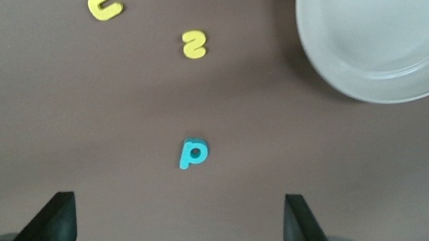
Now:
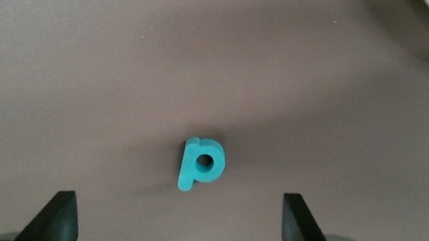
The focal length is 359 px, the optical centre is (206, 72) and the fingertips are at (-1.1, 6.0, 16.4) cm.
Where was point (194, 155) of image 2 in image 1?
[189, 148]
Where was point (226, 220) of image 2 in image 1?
[208, 185]
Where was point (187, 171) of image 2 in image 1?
[185, 157]
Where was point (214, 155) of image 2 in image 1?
[201, 148]
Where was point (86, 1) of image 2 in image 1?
[127, 64]
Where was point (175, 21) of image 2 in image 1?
[178, 75]
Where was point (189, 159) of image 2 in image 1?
[187, 150]
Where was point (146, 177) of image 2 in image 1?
[160, 161]
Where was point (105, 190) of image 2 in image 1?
[134, 170]
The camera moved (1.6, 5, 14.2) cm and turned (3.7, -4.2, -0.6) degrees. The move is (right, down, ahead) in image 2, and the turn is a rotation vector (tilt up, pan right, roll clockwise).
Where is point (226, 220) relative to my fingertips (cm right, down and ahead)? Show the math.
Match in image 1: (208, 185)
Lens distortion: small
Without the rotation = (208, 185) rotated by (-3.7, 4.2, 0.6) degrees = (233, 212)
Parallax in y = 212 - 220 = -8 px, too small to triangulate
Estimated depth ~ 22.2 cm
Right of the camera = (x - centre x) * depth / focal length = (226 - 206) * 22.2 / 359 = 1.2 cm
Down from the camera = (y - centre y) * depth / focal length = (220 - 72) * 22.2 / 359 = 9.2 cm
Offset = (right, down, depth) - fingertips = (1.2, 9.2, 22.2) - (-1.1, 6.0, 16.4) = (2.3, 3.2, 5.8) cm
Between the fingers? no
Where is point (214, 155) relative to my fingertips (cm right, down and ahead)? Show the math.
Match in image 1: (201, 148)
Lens distortion: small
Without the rotation = (201, 148) rotated by (-3.7, 4.2, 0.6) degrees = (227, 173)
Parallax in y = 173 - 155 = 18 px
Pixels from centre = 173 - 72 = 101 px
Depth = (focal length * move down - pixels from centre * move ahead) / parallax = (359 * 5 - 101 * 14.2) / 18 = (1795 - 1434.2) / 18 = 360.8 / 18 = 20.0 cm
Right of the camera = (x - centre x) * depth / focal length = (214 - 206) * 20.0 / 359 = 0.4 cm
Down from the camera = (y - centre y) * depth / focal length = (155 - 72) * 20.0 / 359 = 4.6 cm
Offset = (right, down, depth) - fingertips = (0.4, 4.6, 20.0) - (-1.1, 6.0, 16.4) = (1.5, -1.4, 3.6) cm
Between the fingers? no
